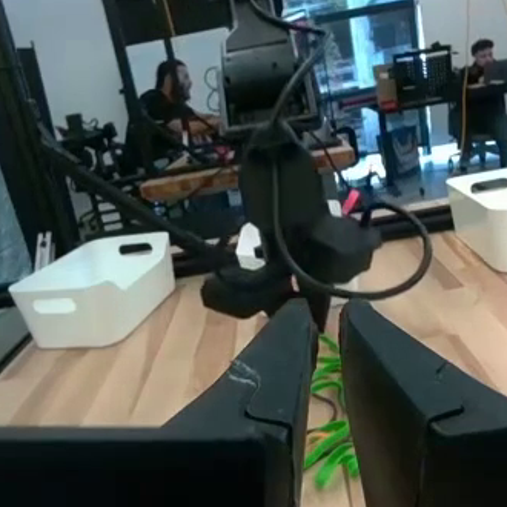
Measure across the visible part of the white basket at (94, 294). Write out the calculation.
Physical size ≈ 19.1 cm
Edge pixels: (30, 328), (169, 259)
Apparent size = √((169 − 30)² + (328 − 259)²) = 155 px
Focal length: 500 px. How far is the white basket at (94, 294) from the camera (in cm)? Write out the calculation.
Distance = focal length × physical size / apparent size = 500 × 19.1 / 155 = 61.6 cm
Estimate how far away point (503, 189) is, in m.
0.74
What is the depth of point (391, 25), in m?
3.79
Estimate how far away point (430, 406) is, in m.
0.06
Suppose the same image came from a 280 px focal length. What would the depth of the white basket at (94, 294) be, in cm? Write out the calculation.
Distance = focal length × physical size / apparent size = 280 × 19.1 / 155 = 34.5 cm
